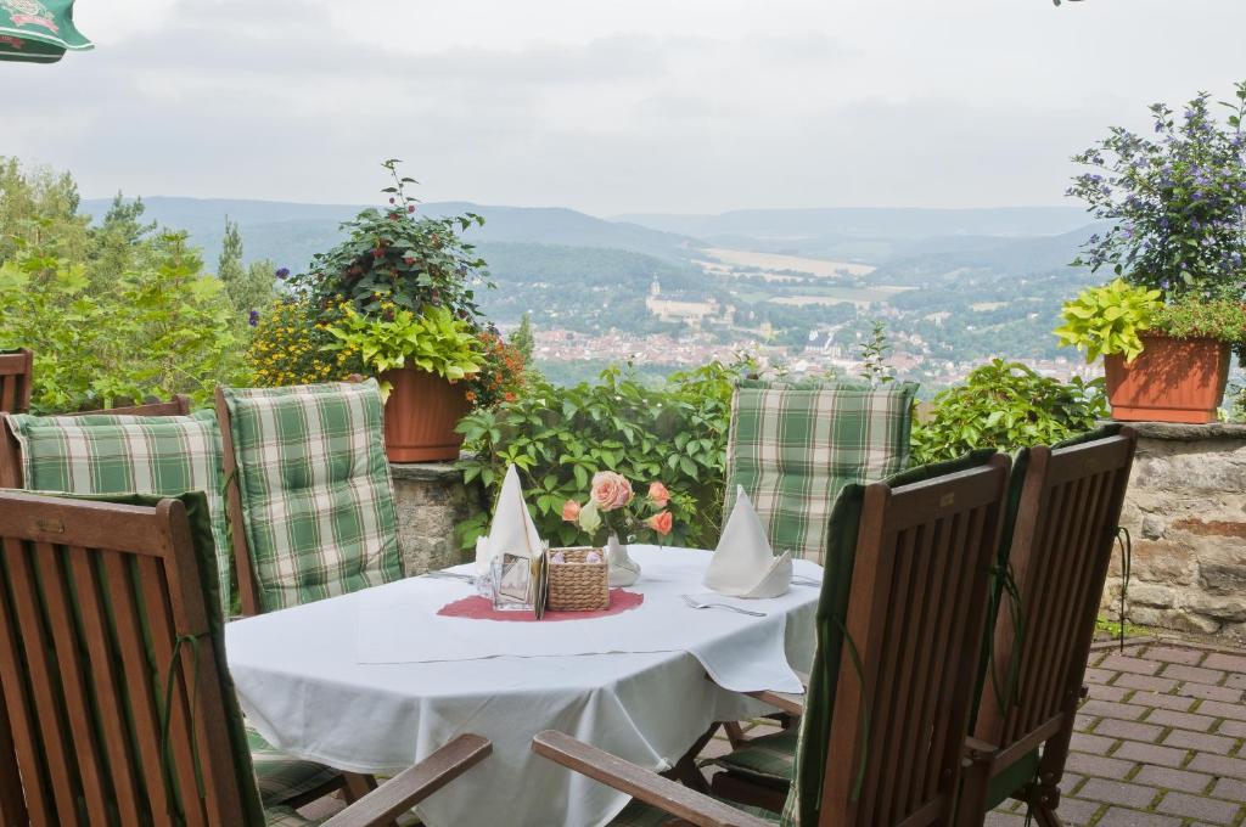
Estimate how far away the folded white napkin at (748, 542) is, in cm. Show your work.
Opposite edges: (742, 486), (743, 598)
True size ~ 24.8 cm
Size in the image = sqrt((743 - 742)**2 + (598 - 486)**2) = 112 px
Focal length ~ 1160 px
Depth = focal length * true size / size in the image = 1160 * 24.8 / 112 = 256.9 cm
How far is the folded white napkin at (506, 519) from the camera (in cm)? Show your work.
Opposite edges: (513, 463), (479, 575)
True size ~ 25.8 cm
Size in the image = sqrt((513 - 479)**2 + (575 - 463)**2) = 117 px
Depth = focal length * true size / size in the image = 1160 * 25.8 / 117 = 255.8 cm
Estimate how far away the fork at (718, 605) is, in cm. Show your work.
Opposite edges: (683, 600), (766, 614)
True size ~ 17.7 cm
Size in the image = sqrt((766 - 683)**2 + (614 - 600)**2) = 84 px
Depth = focal length * true size / size in the image = 1160 * 17.7 / 84 = 244.4 cm
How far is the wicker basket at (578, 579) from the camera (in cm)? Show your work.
Opposite edges: (579, 546), (578, 612)
True size ~ 13.3 cm
Size in the image = sqrt((579 - 578)**2 + (612 - 546)**2) = 66 px
Depth = focal length * true size / size in the image = 1160 * 13.3 / 66 = 233.8 cm
